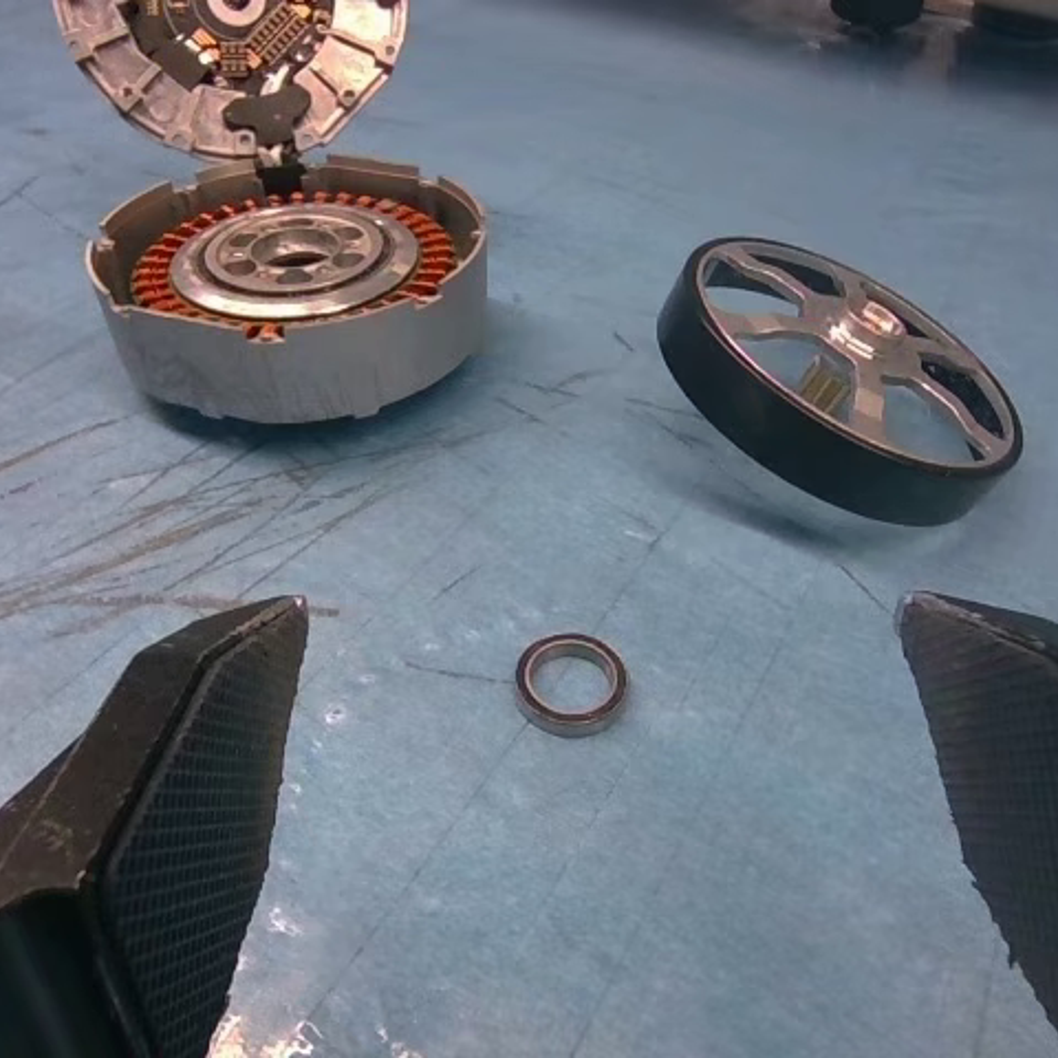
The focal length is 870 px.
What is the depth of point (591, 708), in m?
0.16
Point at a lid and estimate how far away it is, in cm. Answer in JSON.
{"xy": [223, 78], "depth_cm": 24.7}
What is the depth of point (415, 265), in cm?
22.1
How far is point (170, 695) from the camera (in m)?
0.07
